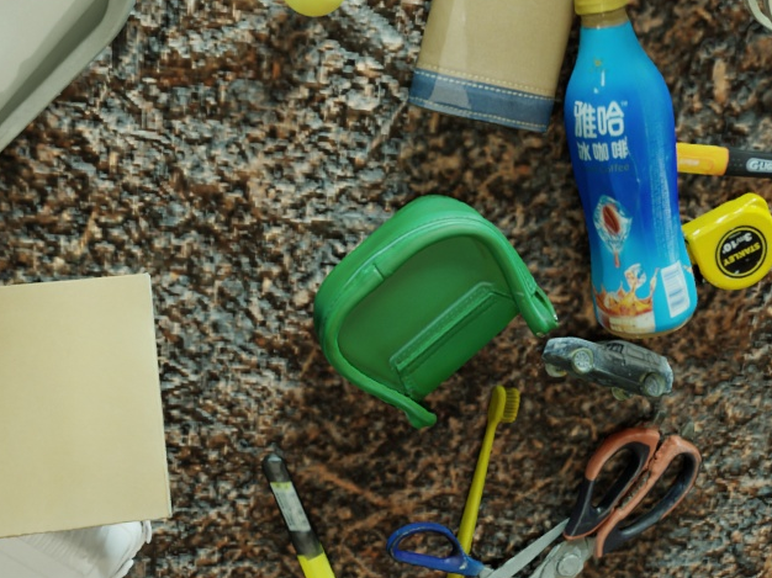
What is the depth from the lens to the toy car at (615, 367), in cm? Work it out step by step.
Opposite edges: (544, 347), (671, 389)
Physical size across the view: about 8.9 cm
Size in pixels = sqrt((671 - 544)^2 + (389 - 347)^2) = 134 px
Focal length: about 1130 px
Depth = focal length * physical size / size in pixels = 1130 * 8.9 / 134 = 75.1 cm
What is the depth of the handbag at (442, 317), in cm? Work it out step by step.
Opposite edges: (341, 375), (509, 243)
Physical size across the view: about 13.2 cm
Size in pixels = sqrt((509 - 341)^2 + (375 - 243)^2) = 214 px
Depth = focal length * physical size / size in pixels = 1130 * 13.2 / 214 = 69.7 cm
